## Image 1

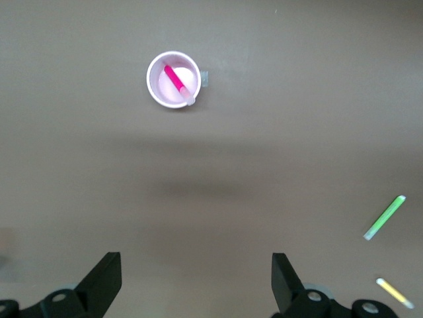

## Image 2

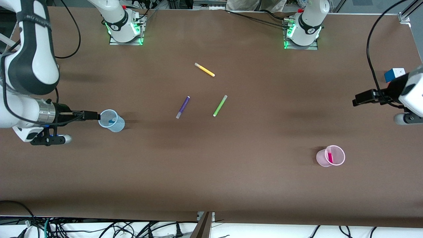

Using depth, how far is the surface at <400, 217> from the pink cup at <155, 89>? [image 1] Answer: 64.3 cm
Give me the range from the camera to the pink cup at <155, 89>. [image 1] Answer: 47.6 cm
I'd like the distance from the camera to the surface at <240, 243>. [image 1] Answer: 62.4 cm
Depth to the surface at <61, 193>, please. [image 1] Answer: 57.2 cm
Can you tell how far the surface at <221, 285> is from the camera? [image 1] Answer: 65.3 cm
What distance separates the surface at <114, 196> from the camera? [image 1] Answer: 58.0 cm
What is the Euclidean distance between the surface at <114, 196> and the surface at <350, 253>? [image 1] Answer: 59.6 cm
